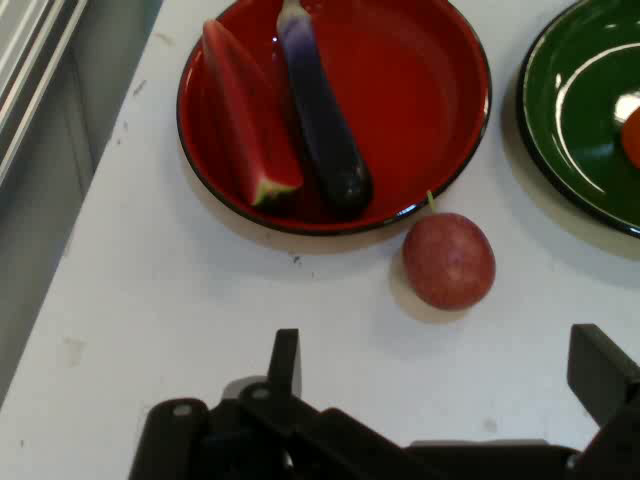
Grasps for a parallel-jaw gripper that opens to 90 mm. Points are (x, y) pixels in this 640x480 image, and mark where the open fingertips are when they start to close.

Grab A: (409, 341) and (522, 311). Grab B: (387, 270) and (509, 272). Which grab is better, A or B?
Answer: B

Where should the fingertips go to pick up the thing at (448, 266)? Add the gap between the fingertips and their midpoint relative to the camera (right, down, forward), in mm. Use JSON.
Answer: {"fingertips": [[386, 253], [510, 279]], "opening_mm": 85, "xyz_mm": [87, 18, 416]}

